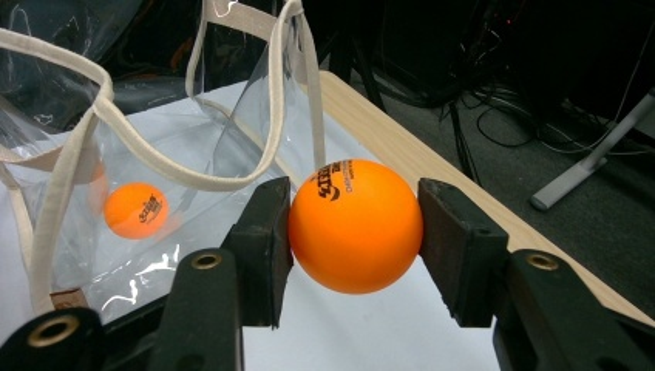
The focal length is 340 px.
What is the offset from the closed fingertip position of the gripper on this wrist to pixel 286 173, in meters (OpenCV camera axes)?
(-0.055, -0.019, 0.271)

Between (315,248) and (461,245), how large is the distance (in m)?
0.035

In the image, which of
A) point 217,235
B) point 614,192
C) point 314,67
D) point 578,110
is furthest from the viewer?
point 578,110

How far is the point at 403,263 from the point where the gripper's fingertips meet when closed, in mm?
30

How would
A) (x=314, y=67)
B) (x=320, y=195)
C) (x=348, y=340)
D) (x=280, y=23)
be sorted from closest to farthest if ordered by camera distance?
(x=320, y=195), (x=280, y=23), (x=314, y=67), (x=348, y=340)

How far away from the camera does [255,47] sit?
378mm

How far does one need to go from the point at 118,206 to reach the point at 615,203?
1.658 m

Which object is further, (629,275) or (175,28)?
(629,275)

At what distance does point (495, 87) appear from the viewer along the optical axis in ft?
5.819

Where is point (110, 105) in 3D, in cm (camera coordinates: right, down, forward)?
(-10.4, -3.8, 15.9)

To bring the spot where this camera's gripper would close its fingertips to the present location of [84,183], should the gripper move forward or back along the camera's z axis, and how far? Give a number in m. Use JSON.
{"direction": "forward", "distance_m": 0.077}

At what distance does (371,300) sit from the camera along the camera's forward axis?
0.984 feet

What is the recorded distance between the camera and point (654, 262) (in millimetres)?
1130

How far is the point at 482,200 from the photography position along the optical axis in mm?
421

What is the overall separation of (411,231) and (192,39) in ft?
1.202

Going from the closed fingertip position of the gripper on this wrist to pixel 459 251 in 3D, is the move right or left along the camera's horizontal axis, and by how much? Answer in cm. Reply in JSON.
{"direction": "right", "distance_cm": 2.0}

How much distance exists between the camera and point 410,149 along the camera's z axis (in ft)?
1.553

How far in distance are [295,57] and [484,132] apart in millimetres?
1499

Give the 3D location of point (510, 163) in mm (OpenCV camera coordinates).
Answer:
(771, -92, 1404)

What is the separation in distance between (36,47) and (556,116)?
76.60 inches

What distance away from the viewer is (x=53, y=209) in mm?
188

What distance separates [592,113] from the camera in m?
1.573

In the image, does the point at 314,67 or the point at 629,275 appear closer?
the point at 314,67

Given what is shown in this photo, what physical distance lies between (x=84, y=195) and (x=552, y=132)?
1820mm

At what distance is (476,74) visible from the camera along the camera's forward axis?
5.475 feet

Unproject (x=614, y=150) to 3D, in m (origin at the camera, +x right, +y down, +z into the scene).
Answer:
(1.175, -0.141, 1.363)

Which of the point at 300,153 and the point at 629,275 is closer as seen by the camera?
the point at 300,153
